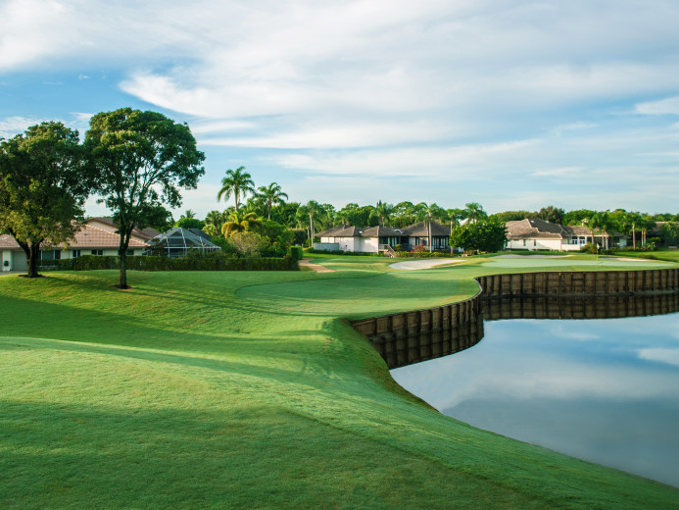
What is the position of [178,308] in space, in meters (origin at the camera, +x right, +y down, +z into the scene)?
(-8.10, 2.69, 25.18)

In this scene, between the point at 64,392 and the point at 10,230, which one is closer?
the point at 64,392

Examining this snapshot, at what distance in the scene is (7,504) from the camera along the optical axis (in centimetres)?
449

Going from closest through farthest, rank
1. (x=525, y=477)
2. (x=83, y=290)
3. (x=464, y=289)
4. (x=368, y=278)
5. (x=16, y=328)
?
1. (x=525, y=477)
2. (x=16, y=328)
3. (x=83, y=290)
4. (x=464, y=289)
5. (x=368, y=278)

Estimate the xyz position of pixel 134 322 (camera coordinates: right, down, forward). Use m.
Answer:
(-9.32, 3.06, 22.70)

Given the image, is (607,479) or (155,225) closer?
(607,479)

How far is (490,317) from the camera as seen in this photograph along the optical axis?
36333mm

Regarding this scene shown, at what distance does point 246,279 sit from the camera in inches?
1508

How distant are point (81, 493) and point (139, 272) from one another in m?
35.7

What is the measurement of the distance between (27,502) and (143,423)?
2333 millimetres

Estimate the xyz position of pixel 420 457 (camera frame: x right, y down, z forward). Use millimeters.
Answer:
(1045, 2604, 6489)

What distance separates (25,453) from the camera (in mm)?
5525

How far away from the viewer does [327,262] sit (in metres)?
67.7

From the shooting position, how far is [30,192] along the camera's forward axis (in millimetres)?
28054

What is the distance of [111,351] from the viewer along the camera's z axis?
44.2 feet

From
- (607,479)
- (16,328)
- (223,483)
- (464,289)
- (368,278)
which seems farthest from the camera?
(368,278)

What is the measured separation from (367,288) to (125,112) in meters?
20.0

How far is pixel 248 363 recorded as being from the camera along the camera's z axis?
13.6 meters

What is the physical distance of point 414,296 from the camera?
107 feet

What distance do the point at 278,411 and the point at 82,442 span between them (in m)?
2.92

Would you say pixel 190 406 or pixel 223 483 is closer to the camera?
pixel 223 483

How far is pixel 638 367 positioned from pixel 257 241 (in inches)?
1633

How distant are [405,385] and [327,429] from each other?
11.9 m
